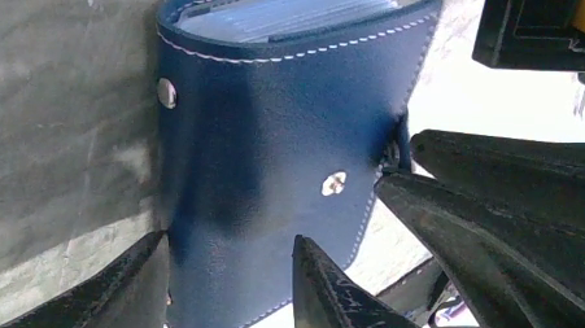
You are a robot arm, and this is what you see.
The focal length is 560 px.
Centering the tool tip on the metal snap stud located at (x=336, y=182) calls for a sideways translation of 3.0 centimetres to the right.
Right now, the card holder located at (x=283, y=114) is 4.1 centimetres from the gripper tips.
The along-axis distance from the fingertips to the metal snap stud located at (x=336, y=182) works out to 2.0 centimetres.
